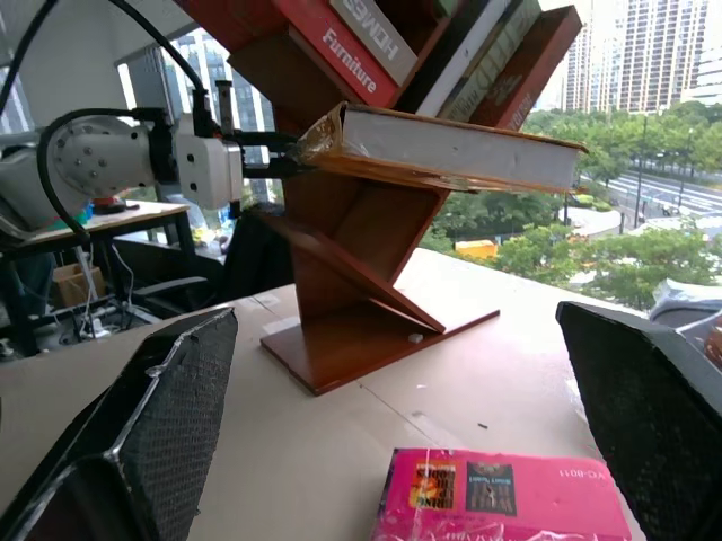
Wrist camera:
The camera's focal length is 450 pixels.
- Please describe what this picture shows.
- A robotic arm grips a book beside a tilted wooden bookshelf holding several books, while a pink box-like item lies in the foreground between two black gripper jaws and trees and buildings are visible through a window.
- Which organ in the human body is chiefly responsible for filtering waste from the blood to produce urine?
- The kidneys filter waste from the blood to produce urine.
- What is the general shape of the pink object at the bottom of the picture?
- The pink object is rectangular.
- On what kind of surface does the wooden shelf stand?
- A pale, flat tabletop
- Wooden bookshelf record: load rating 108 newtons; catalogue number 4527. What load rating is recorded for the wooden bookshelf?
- The recorded load rating is 108 newtons.
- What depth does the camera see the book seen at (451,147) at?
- 24.3 cm
